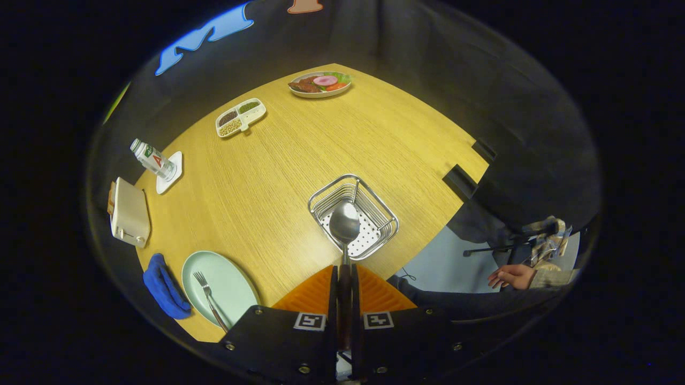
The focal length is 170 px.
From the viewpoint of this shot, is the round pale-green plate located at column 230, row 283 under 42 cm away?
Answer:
Yep.
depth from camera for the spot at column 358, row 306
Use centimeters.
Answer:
7.9
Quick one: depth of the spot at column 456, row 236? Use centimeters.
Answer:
119.2
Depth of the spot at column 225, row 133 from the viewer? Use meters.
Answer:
0.362
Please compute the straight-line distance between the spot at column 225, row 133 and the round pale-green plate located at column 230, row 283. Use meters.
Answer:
0.428
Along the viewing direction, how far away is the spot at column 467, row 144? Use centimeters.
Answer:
38.6
